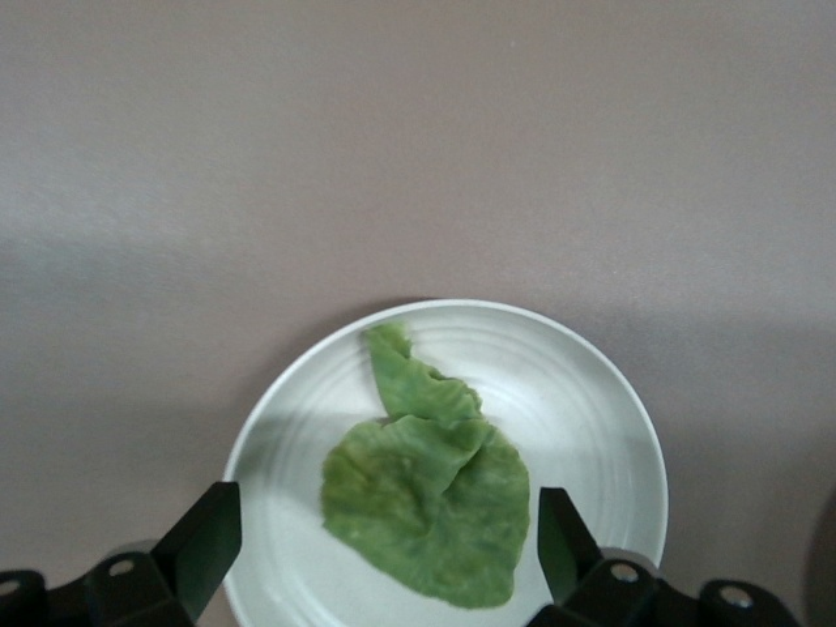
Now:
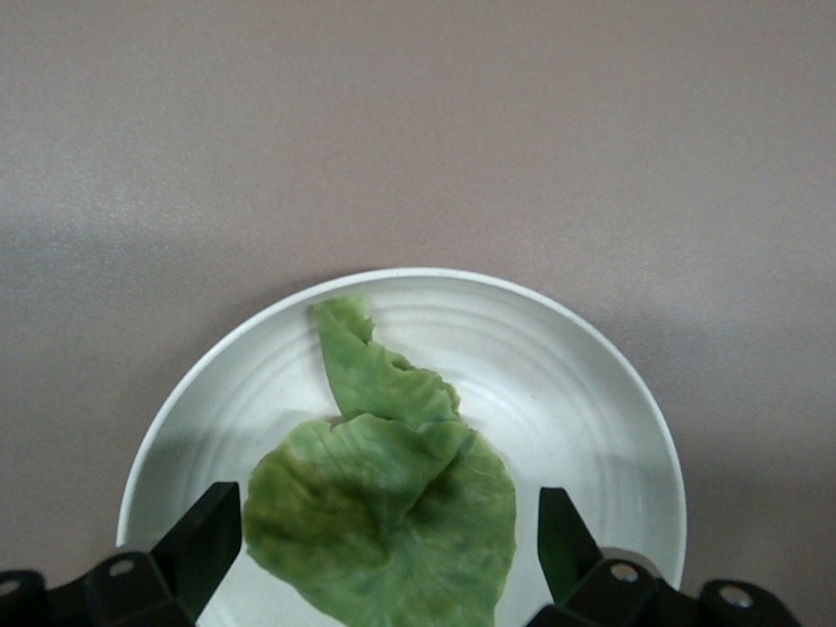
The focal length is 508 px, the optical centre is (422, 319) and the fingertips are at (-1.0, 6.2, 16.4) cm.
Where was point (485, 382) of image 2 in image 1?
[502, 386]
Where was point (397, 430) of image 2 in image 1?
[433, 428]
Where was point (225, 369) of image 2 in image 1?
[295, 383]
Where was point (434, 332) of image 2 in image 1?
[460, 347]
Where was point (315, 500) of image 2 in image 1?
[370, 484]
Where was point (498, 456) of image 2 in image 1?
[514, 446]
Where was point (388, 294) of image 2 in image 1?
[423, 319]
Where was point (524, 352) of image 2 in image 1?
[533, 361]
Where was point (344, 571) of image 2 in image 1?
[396, 539]
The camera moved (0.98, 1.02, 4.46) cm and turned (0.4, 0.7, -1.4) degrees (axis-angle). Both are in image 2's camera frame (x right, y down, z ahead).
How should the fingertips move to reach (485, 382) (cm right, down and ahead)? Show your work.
In image 1: (502, 386)
Lens distortion: small
With the camera's turn undone = (502, 386) rotated by (-0.4, -0.7, 1.4) degrees = (494, 391)
Disparity in x = 494 - 485 = 9 px, too small to triangulate
Estimated depth ≈ 18.9 cm
Right of the camera = (x - centre x) × depth / focal length = (485 - 422) × 18.9 / 508 = 2.3 cm
Down from the camera = (y - centre y) × depth / focal length = (382 - 319) × 18.9 / 508 = 2.3 cm
From the fingertips = (right, down, depth) - fingertips = (2.3, 2.3, 18.9) - (-1.0, 6.2, 16.4) = (3.3, -3.9, 2.5) cm
Between the fingers? no
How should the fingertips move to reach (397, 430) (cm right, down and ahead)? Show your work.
In image 1: (433, 428)
Lens distortion: small
With the camera's turn undone = (433, 428) rotated by (-0.4, -0.7, 1.4) degrees = (424, 432)
Disparity in x = 424 - 397 = 27 px
Pixels from centre = 424 - 422 = 2 px
Depth = (focal length × move right - pixels from centre × move ahead) / disparity = (508 × 0.98 - 2 × 4.46) / 27 = (497.84 - 8.92) / 27 = 488.92 / 27 = 18.1 cm
Right of the camera = (x - centre x) × depth / focal length = (397 - 422) × 18.1 / 508 = -0.9 cm
Down from the camera = (y - centre y) × depth / focal length = (430 - 319) × 18.1 / 508 = 4.0 cm
From the fingertips = (right, down, depth) - fingertips = (-0.9, 4.0, 18.1) - (-1.0, 6.2, 16.4) = (0.1, -2.2, 1.7) cm
Between the fingers? no
